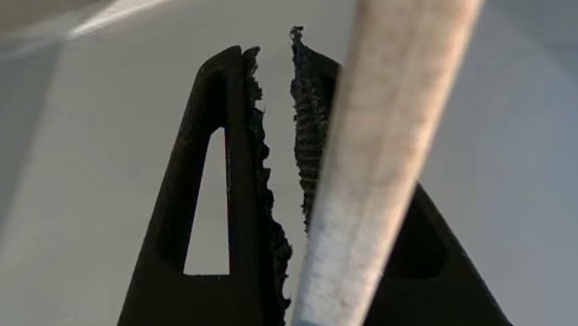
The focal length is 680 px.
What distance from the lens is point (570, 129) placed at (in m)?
0.47

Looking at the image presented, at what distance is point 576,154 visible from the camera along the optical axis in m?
0.46

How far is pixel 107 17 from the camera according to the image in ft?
1.26

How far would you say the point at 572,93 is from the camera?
0.49 m

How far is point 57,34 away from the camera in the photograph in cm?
35.8
